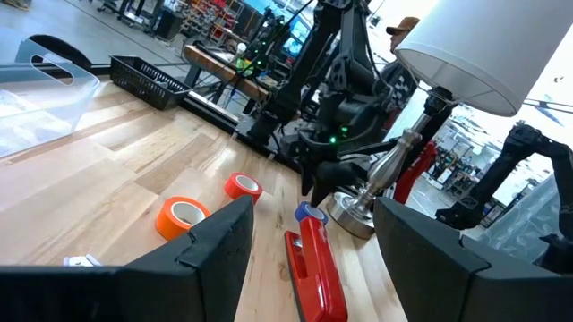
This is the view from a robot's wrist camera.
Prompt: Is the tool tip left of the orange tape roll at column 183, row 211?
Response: No

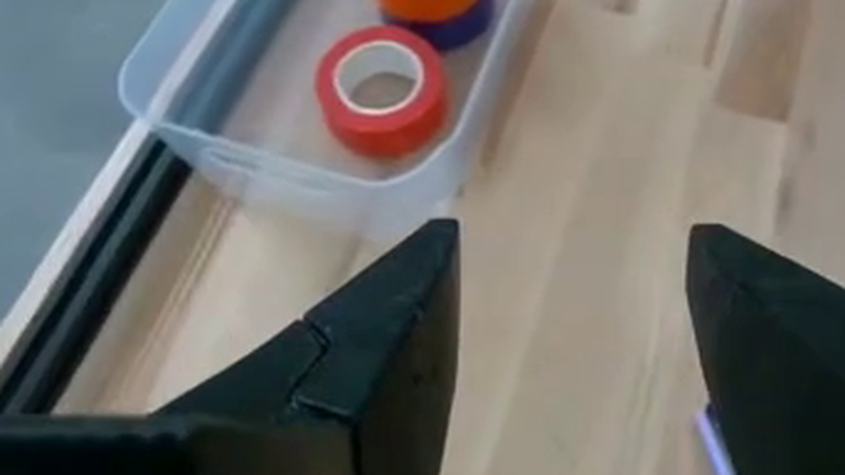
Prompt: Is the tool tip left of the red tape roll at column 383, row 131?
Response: No

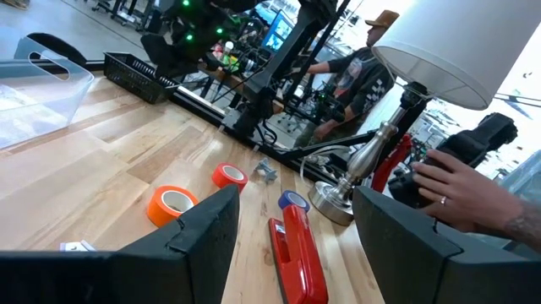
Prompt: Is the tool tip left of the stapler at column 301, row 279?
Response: Yes

